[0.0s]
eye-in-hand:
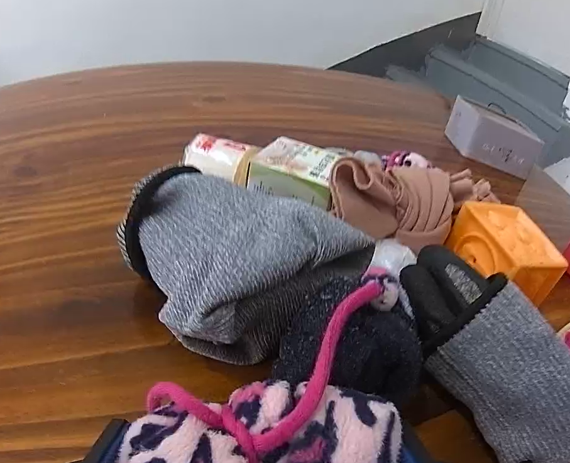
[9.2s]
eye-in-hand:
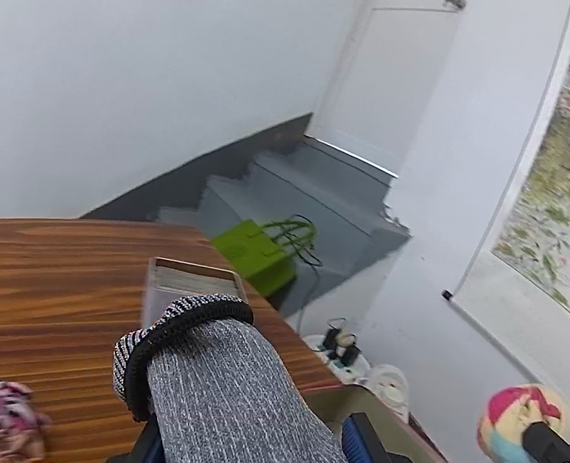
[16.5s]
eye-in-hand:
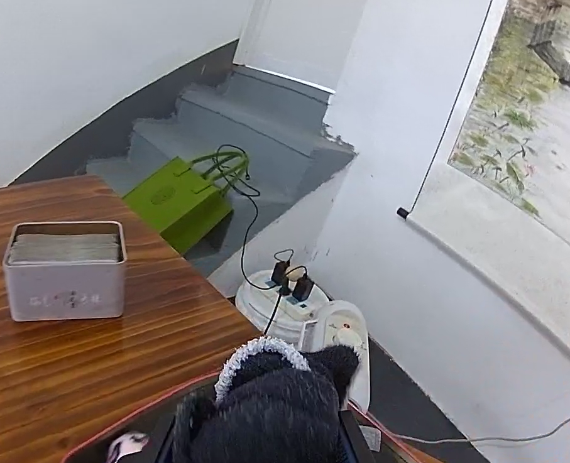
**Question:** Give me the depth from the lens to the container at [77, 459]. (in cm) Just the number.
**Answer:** 14.4

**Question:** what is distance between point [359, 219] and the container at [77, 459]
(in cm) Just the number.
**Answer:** 124.9

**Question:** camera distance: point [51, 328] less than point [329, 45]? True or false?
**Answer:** true

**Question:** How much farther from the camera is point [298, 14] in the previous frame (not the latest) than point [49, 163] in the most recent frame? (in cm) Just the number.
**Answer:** 26.7

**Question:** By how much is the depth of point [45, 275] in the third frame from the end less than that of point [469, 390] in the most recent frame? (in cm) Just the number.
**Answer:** 83.2

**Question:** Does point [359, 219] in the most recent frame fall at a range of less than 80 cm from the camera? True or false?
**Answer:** false

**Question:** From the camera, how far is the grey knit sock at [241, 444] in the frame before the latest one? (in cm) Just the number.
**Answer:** 8.3

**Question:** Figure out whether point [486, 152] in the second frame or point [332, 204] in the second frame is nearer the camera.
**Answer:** point [486, 152] in the second frame

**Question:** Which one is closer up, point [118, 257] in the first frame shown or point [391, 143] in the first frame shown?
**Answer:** point [118, 257] in the first frame shown

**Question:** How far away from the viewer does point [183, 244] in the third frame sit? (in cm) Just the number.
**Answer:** 107.4

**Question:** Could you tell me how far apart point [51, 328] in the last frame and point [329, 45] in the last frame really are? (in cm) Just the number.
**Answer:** 150.2

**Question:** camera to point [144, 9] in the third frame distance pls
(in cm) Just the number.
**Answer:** 145.0

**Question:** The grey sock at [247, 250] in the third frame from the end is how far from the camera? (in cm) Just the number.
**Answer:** 13.2

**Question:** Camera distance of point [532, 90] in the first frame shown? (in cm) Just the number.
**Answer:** 142.6

